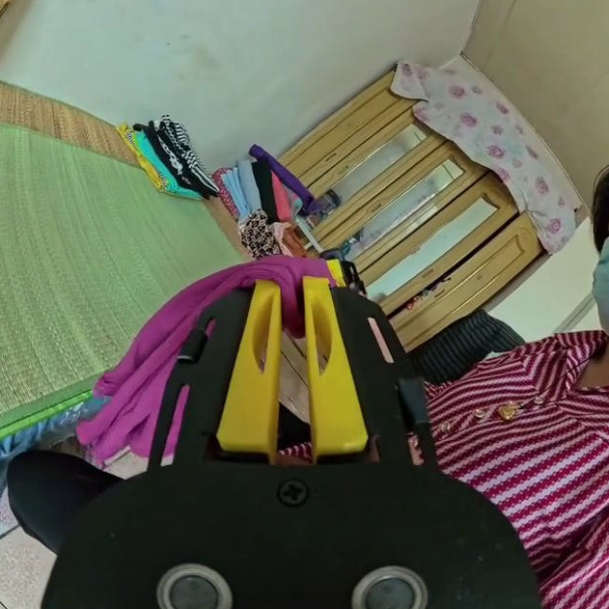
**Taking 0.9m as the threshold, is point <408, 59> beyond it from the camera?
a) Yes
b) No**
a

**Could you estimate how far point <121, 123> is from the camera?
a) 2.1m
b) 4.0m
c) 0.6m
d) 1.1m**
d

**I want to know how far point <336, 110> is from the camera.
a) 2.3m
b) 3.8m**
a

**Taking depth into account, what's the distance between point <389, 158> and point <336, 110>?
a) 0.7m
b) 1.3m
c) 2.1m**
a

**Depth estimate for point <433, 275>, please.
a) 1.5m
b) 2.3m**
b

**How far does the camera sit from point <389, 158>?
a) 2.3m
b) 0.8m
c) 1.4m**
a

